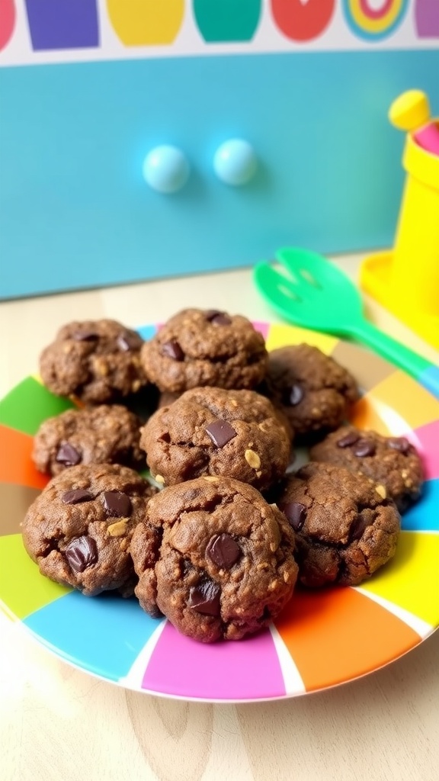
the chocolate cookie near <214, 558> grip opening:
5.9 cm
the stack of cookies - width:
14.7 cm
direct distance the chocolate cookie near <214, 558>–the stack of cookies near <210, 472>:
4.6 cm
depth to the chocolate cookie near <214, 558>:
33.3 cm
